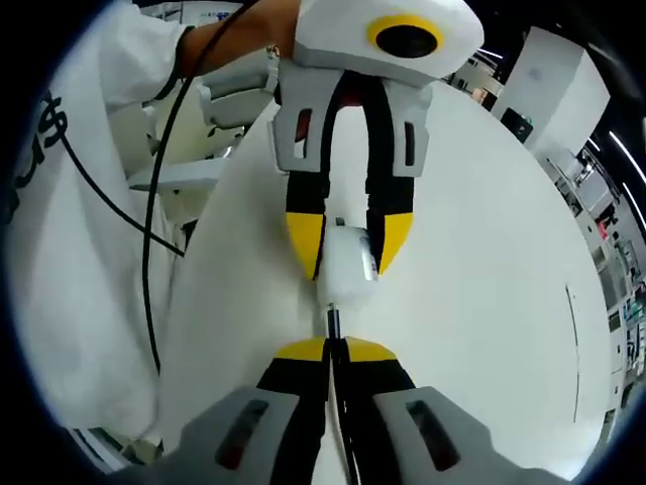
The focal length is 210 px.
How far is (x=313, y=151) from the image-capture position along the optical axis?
0.103m

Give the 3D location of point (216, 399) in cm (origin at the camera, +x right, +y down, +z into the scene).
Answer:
(-7.9, 10.1, 9.8)

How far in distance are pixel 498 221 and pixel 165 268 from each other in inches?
18.56

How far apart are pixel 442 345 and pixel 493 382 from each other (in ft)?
0.261

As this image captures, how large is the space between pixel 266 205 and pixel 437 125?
1.448 feet

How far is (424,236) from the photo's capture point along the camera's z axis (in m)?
0.200

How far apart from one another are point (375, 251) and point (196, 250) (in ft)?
0.469

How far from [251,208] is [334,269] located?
10.4cm

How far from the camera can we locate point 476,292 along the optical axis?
17.7cm

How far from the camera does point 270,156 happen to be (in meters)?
0.224

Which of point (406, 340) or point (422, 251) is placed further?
point (422, 251)

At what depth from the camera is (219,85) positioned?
33.76 inches

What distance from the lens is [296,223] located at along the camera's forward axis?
124 millimetres

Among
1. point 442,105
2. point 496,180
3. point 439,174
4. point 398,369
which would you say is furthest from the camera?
point 442,105

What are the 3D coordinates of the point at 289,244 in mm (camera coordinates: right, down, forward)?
(-37, -2, 169)

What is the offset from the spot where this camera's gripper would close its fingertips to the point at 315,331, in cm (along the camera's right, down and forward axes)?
(-2.5, 0.3, 1.0)

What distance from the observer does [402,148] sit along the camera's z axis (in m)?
0.107

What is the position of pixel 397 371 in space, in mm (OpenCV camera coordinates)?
(25, 50, 73)

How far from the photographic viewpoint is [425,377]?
129 mm

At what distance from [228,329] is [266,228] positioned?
0.088m

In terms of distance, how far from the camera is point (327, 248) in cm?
13.6

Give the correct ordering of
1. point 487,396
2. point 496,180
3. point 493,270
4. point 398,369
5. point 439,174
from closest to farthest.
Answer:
point 398,369
point 487,396
point 493,270
point 439,174
point 496,180

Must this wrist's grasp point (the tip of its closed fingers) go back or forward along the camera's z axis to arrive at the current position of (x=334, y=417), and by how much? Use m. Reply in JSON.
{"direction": "back", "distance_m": 0.019}

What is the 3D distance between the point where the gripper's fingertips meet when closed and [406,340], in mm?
47

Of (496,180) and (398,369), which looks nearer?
(398,369)

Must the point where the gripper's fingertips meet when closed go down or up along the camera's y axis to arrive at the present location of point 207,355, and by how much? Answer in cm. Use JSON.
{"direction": "down", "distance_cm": 1.8}

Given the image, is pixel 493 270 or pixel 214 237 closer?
pixel 214 237
